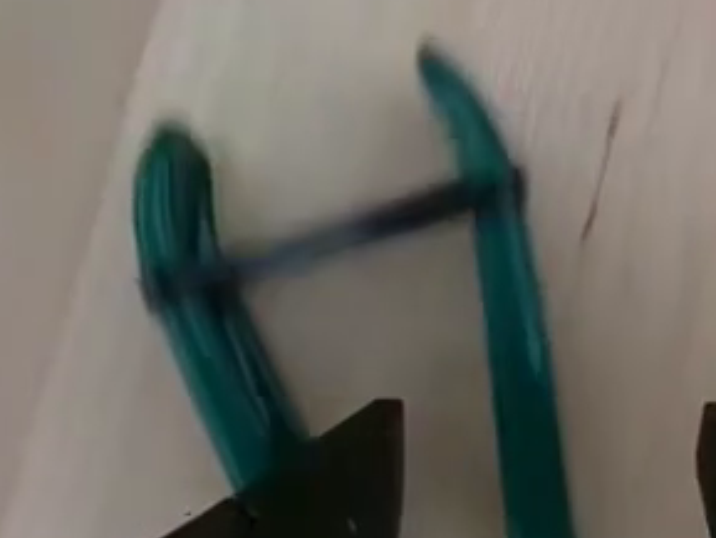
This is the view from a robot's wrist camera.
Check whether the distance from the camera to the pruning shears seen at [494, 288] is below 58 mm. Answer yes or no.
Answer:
no
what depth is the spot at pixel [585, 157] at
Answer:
around 125 mm
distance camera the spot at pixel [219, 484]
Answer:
around 130 mm
